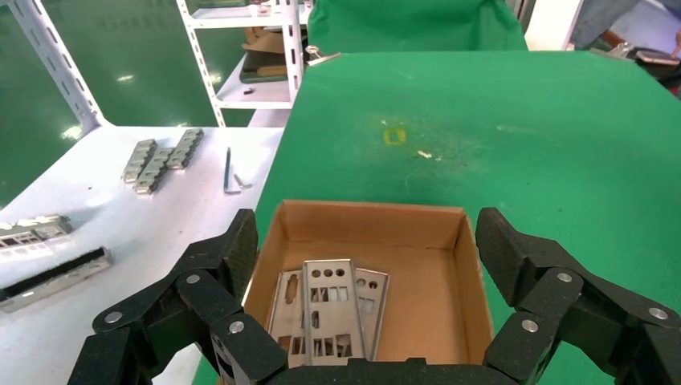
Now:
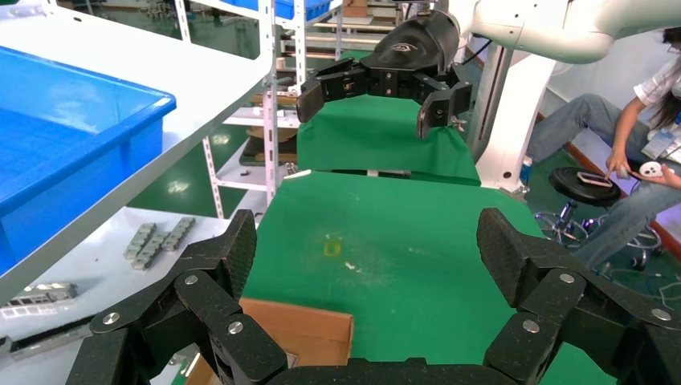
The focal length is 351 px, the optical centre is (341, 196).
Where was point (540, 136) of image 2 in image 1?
[587, 14]
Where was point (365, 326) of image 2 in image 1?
hidden
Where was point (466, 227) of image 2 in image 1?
[564, 96]
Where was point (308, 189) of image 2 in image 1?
[342, 73]
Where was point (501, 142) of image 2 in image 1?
[543, 24]
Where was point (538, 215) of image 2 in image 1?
hidden
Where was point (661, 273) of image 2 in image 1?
out of view
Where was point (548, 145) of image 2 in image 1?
[595, 24]
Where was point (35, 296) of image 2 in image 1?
[19, 234]
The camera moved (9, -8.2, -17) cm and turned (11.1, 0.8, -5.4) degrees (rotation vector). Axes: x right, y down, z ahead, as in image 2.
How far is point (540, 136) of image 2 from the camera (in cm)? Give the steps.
Match in image 1: (587, 14)
Lens distortion: small
Corrected for the turn = (587, 14) rotated by (-11.1, -0.8, 5.4) degrees = (575, 116)
Parallax in x = 575 - 540 = 35 px
Pixels from centre = 575 - 341 = 234 px
Depth = (focal length · move right - pixels from centre · move ahead) / parallax = (351 · 9 - 234 · (-17)) / 35 = (3159 - (-3978)) / 35 = 7137 / 35 = 203.9 cm
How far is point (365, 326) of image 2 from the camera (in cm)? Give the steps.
Match in image 1: hidden, so can't triangulate
Estimated depth ≈ 53.3 cm
